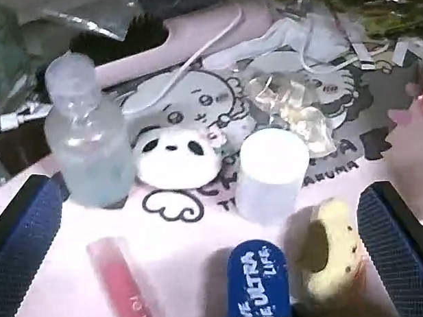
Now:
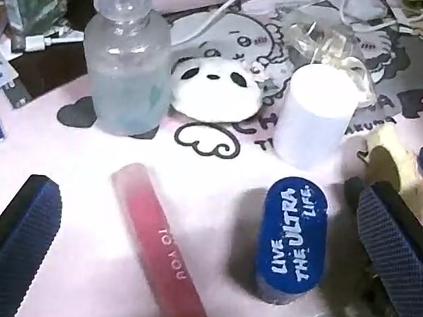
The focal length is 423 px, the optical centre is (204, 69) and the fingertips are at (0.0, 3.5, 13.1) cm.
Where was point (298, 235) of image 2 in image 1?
[262, 294]
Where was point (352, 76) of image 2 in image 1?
[310, 127]
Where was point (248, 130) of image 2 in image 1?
[211, 192]
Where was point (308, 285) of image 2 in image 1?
out of view
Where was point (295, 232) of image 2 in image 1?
[259, 293]
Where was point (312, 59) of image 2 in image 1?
[272, 112]
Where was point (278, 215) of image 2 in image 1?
[241, 278]
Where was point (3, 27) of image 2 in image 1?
out of view
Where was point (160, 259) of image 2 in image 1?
out of view
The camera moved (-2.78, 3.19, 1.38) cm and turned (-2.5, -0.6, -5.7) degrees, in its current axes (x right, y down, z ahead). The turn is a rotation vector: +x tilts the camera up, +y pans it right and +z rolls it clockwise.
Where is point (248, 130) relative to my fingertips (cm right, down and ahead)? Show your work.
Same point in image 1: (211, 192)
Lens distortion: small
Without the rotation = (211, 192) rotated by (2.5, 0.6, 5.7) degrees = (204, 173)
Parallax in x = 204 − 248 = -44 px
Pixels from centre = 204 − 204 = 0 px
Depth = (focal length × move right − pixels from centre × move ahead) ÷ parallax = (423 × (-2.78) − 0 × 1.38) ÷ (-44) = (-1175.94 − 0) ÷ (-44) = -1175.94 ÷ (-44) = 26.7 cm
Right of the camera = (x − centre x) × depth ÷ focal length = (248 − 204) × 26.7 ÷ 423 = 2.8 cm
Down from the camera = (y − centre y) × depth ÷ focal length = (130 − 69) × 26.7 ÷ 423 = 3.9 cm
From the fingertips = (right, down, depth) − fingertips = (2.8, 3.9, 26.7) − (0.0, 3.5, 13.1) = (2.8, 0.4, 13.6) cm
Would the fingertips close on that exact spot? no
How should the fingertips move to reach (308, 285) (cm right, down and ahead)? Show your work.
Same point in image 1: out of view, so can't triangulate
Depth by eye ≈ 16.8 cm
Right of the camera ≈ 4.6 cm
Down from the camera ≈ 9.7 cm
From the fingertips = (right, down, depth) − fingertips = (4.6, 9.7, 16.8) − (0.0, 3.5, 13.1) = (4.6, 6.2, 3.7) cm
Would the fingertips close on that exact spot? no
